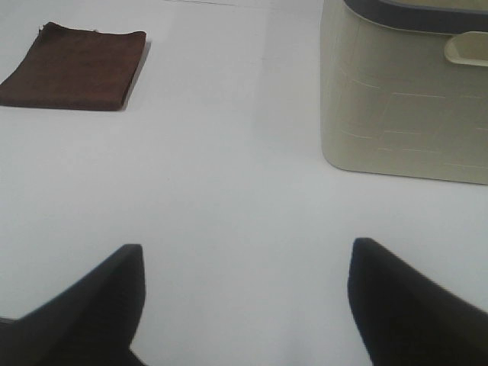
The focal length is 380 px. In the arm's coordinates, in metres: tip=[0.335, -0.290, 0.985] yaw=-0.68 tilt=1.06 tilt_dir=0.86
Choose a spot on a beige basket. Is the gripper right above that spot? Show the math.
Beige basket: at (404, 99)
Where the gripper would land: below the picture
Error right in the picture ≈ 0.159 m
Error up in the picture ≈ 0.220 m
Picture right, in the arm's axes = (cos(yaw), sin(yaw)) = (cos(-0.68), sin(-0.68)) = (0.778, -0.629)
Picture up, in the arm's axes = (-sin(yaw), cos(yaw)) = (0.629, 0.778)
Move = error right · picture right + error up · picture up = 0.159 · (0.778, -0.629) + 0.220 · (0.629, 0.778) = (0.262, 0.071) m
Goal = tip + move = (0.335, -0.290) + (0.262, 0.071) = (0.597, -0.219) m
Length of the move = √(0.262² + 0.071²) = 0.271 m
Lined up (within 0.02 m)? 0.271 ≥ 0.02, so no
